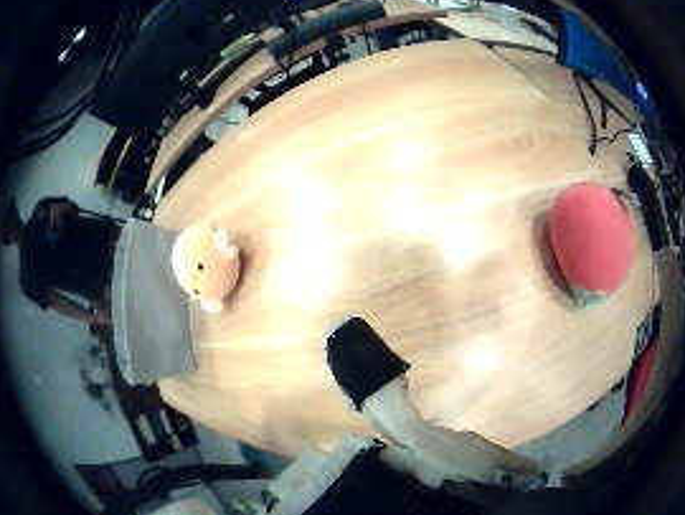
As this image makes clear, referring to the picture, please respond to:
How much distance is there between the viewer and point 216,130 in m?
1.742

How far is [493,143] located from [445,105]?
98 millimetres

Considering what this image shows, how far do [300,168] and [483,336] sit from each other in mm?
347

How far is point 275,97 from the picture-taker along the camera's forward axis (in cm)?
91.3

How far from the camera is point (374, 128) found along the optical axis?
262 millimetres

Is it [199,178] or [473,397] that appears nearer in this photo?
[473,397]

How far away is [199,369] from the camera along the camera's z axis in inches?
12.87

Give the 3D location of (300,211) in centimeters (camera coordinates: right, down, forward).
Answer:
(-6.3, -6.9, 28.3)

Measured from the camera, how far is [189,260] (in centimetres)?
22.6

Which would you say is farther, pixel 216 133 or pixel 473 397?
pixel 216 133

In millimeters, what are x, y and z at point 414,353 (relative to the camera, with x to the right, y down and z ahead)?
(82, 108, 194)

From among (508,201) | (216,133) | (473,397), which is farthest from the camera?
(216,133)

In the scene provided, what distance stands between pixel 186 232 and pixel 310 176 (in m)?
0.213

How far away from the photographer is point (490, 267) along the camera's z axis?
7.04 inches

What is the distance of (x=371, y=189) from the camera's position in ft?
0.809

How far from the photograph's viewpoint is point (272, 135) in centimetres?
35.1

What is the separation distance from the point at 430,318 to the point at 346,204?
6.98 inches

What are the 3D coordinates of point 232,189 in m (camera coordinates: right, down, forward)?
(-0.237, -0.149, 0.367)

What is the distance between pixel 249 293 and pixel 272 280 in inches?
2.13

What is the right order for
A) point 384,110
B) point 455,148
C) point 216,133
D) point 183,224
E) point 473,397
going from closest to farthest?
point 473,397 < point 455,148 < point 384,110 < point 183,224 < point 216,133

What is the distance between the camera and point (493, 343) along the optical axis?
6.43 inches

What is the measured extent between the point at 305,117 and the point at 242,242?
269 millimetres
